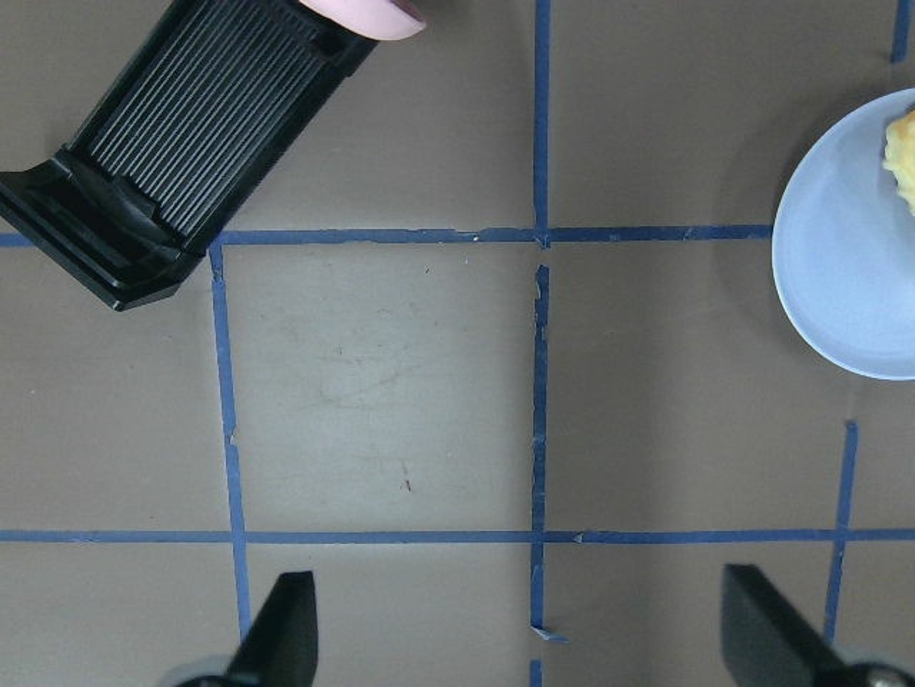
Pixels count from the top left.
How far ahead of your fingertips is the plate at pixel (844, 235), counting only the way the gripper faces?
13 inches

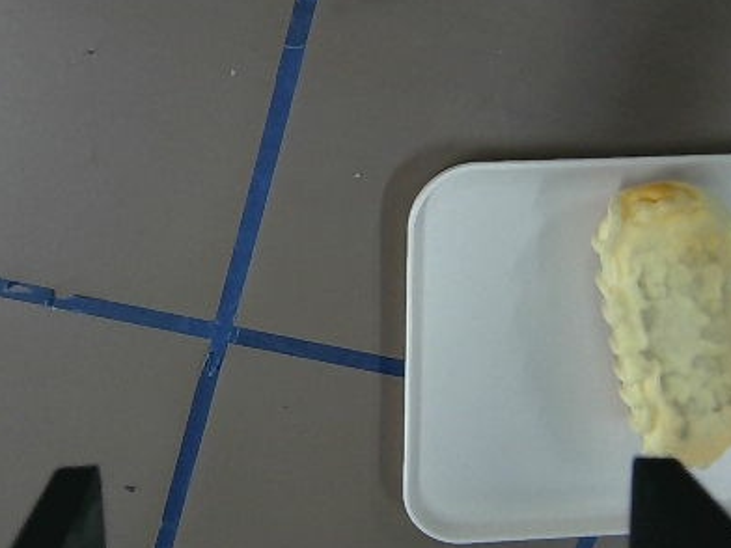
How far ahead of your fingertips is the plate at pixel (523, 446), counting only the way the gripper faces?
12 inches

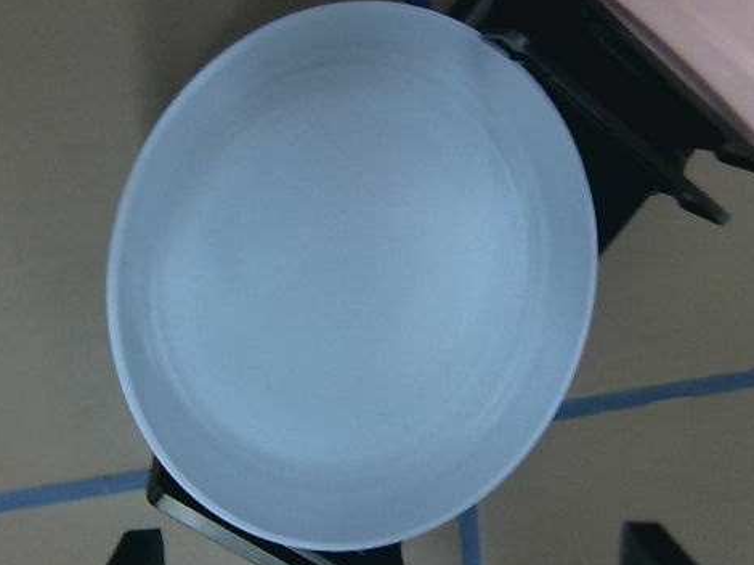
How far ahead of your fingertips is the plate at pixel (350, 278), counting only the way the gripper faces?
6 inches

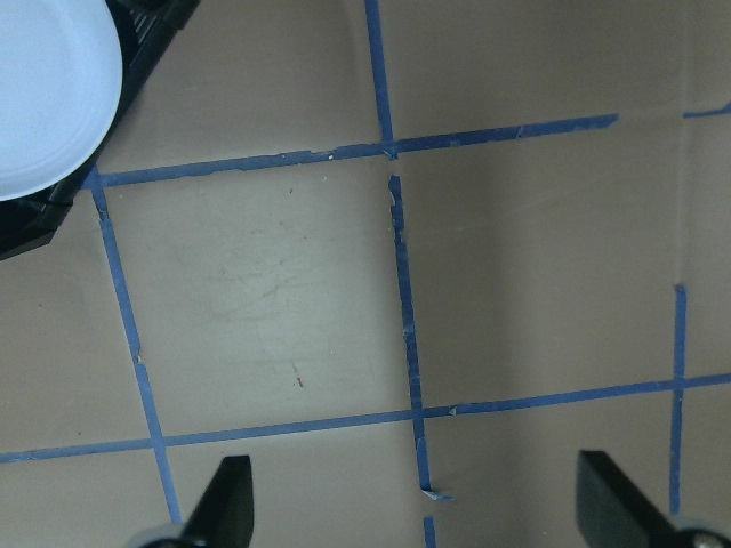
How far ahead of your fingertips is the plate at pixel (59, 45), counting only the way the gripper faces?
10 inches

